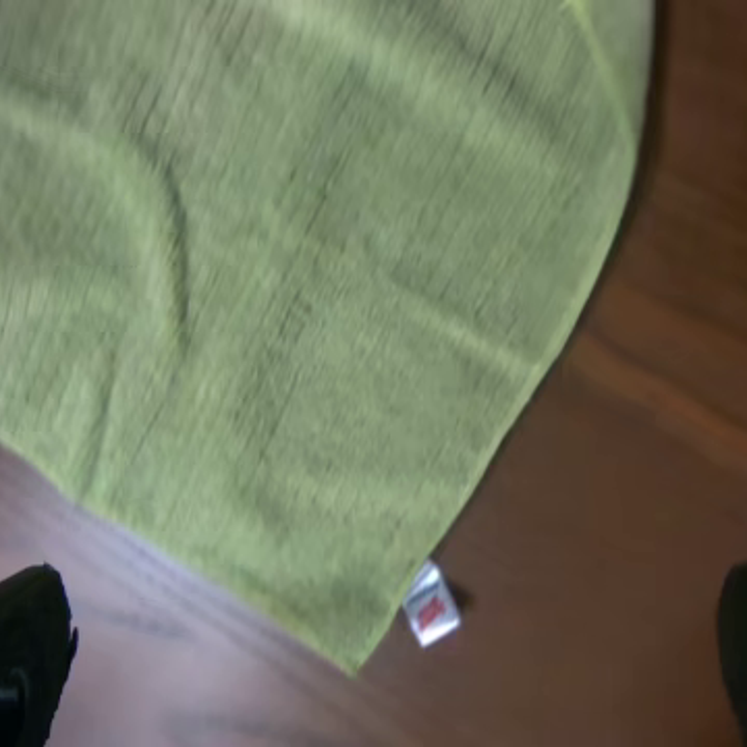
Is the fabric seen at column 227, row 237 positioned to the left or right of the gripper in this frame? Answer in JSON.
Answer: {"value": "left"}
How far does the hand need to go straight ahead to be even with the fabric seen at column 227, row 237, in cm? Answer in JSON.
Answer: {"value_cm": 20.0}
